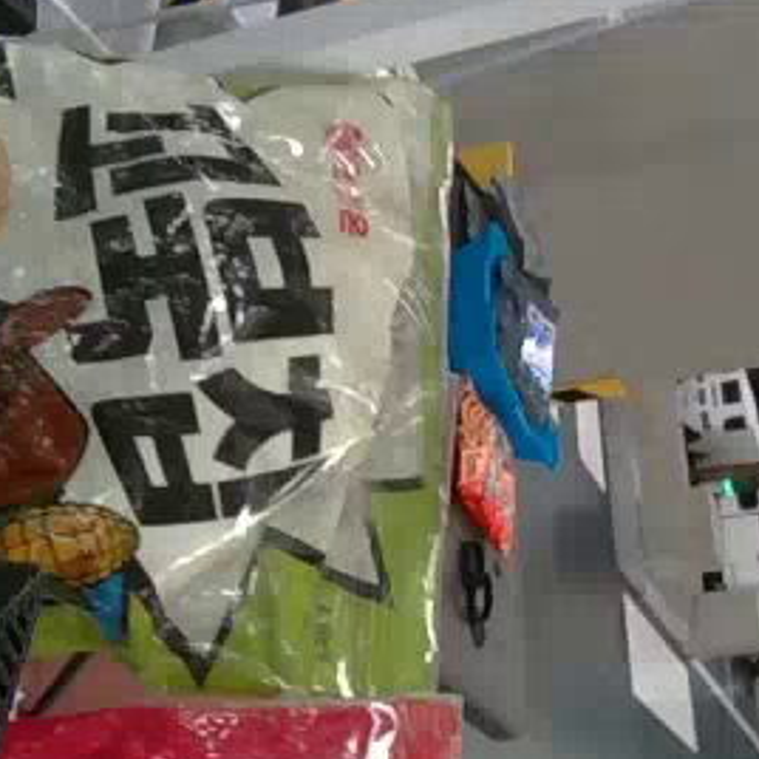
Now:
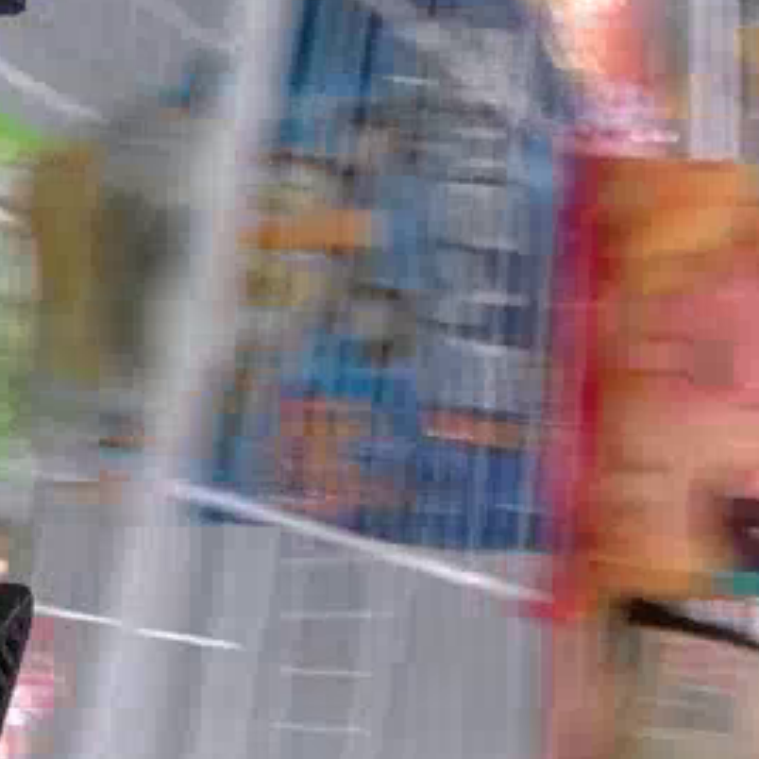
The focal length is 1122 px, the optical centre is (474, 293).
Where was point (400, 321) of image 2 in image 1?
out of view
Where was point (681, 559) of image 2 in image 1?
out of view
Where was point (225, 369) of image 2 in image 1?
out of view
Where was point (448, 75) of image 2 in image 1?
out of view
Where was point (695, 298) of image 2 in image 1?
out of view
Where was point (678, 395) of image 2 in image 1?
out of view
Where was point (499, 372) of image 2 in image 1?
out of view
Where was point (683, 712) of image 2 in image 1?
out of view
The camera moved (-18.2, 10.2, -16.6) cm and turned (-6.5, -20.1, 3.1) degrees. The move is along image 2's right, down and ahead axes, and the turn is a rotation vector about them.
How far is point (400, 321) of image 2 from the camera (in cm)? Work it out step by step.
In image 1: out of view, so can't triangulate
Depth by eye ~ 43.2 cm
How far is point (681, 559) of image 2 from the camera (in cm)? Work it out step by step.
In image 1: out of view, so can't triangulate
Depth by eye ~ 34.9 cm
